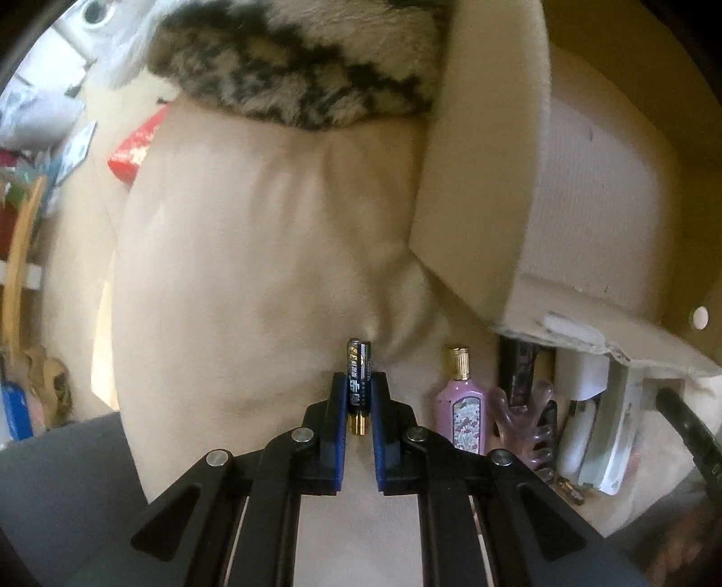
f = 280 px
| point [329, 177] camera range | 13 centimeters |
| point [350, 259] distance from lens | 12 centimeters |
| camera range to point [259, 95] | 12 centimeters |
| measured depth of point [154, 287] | 12 centimeters |
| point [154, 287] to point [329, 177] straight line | 11 centimeters |
